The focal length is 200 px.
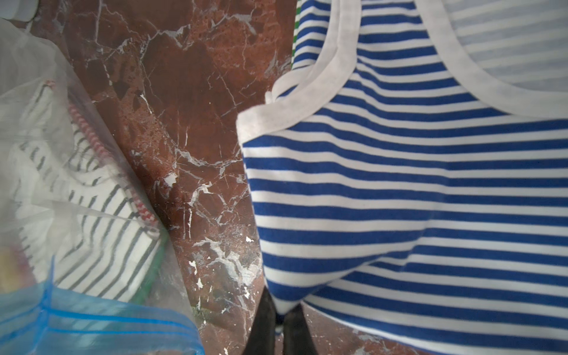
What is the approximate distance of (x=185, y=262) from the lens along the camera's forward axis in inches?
9.80

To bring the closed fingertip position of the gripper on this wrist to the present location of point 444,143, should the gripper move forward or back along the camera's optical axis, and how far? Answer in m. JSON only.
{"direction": "forward", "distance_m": 0.019}

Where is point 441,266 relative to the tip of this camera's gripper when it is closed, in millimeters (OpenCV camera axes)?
(83, -9, 6)

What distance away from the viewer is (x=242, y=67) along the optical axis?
0.621ft

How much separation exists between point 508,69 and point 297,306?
0.16 metres

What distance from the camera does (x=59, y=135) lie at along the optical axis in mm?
269

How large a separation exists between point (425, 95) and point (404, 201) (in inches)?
2.46

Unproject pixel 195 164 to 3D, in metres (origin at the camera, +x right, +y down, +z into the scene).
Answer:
(-0.093, -0.015, 0.225)

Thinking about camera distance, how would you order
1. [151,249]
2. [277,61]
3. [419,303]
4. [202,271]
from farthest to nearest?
[202,271] → [151,249] → [277,61] → [419,303]

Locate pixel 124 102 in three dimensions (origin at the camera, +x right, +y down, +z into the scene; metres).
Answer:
(-0.196, -0.091, 0.255)

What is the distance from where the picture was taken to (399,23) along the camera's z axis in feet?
0.41

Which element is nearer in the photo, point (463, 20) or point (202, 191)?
point (463, 20)

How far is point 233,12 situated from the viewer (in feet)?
0.61

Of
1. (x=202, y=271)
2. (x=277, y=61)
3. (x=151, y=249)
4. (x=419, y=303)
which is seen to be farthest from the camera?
(x=202, y=271)

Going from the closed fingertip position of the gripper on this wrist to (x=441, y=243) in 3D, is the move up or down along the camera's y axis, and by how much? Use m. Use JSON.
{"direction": "up", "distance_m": 0.019}

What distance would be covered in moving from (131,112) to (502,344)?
363 millimetres

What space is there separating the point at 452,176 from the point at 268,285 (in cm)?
11.3

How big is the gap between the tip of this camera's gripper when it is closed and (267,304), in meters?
0.02

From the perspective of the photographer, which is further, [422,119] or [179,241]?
[179,241]

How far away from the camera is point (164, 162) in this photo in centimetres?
24.2

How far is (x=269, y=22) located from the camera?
0.17 metres

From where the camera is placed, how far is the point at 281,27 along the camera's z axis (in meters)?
0.17

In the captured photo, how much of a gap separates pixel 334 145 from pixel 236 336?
23.6cm

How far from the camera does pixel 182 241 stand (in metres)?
0.25

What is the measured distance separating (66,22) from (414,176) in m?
0.46

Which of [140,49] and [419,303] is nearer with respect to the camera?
[419,303]

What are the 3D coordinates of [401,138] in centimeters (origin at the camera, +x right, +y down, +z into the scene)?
(7.3, -2.2, 11.8)
